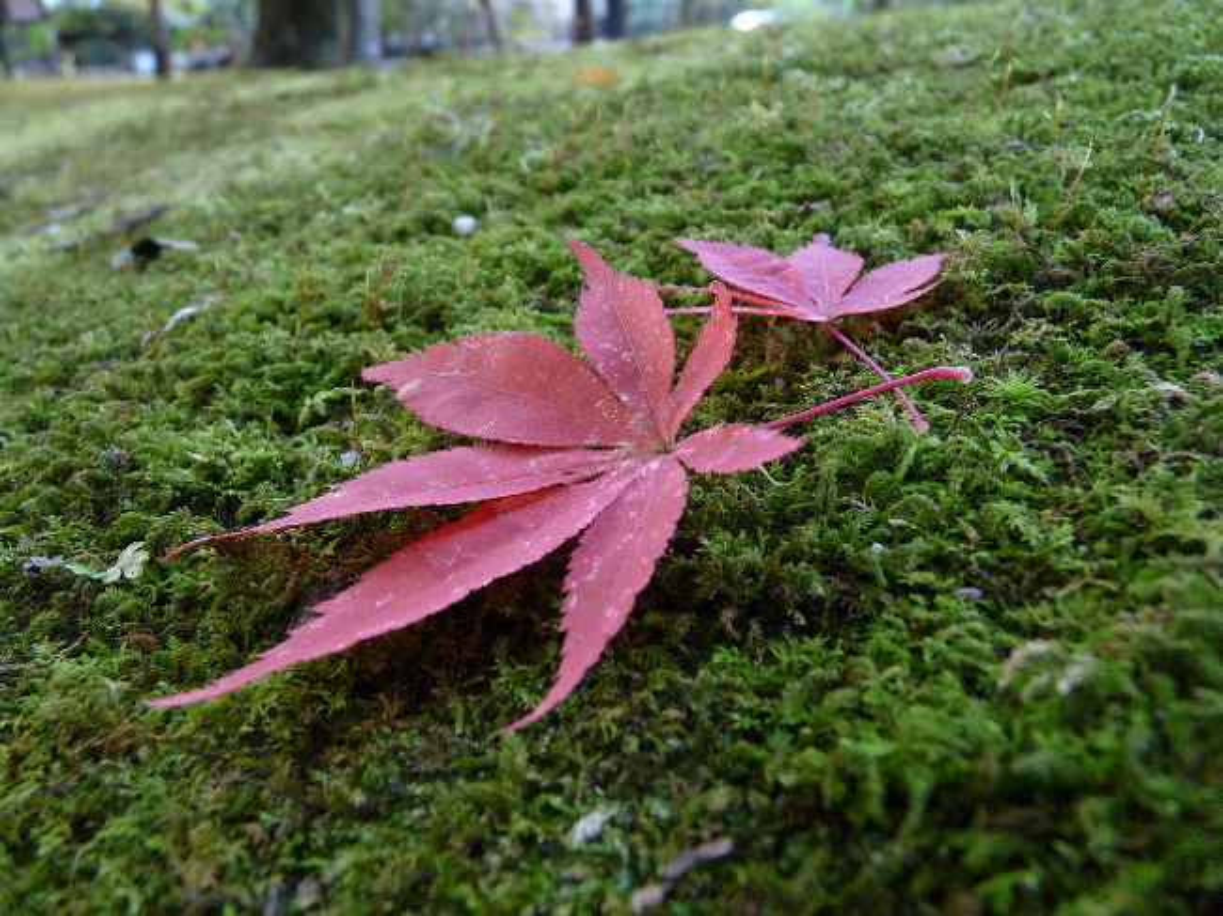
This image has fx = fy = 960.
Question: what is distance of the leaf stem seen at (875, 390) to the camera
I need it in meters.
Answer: 0.089

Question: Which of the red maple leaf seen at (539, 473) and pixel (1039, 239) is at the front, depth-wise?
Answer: red maple leaf seen at (539, 473)

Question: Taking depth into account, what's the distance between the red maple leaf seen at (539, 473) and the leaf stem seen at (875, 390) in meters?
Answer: 0.032

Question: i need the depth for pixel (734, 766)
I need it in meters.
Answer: 0.075

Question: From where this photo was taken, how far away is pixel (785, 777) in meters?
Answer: 0.072

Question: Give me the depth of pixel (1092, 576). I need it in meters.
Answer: 0.079

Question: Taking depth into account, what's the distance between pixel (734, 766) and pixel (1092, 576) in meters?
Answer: 0.034

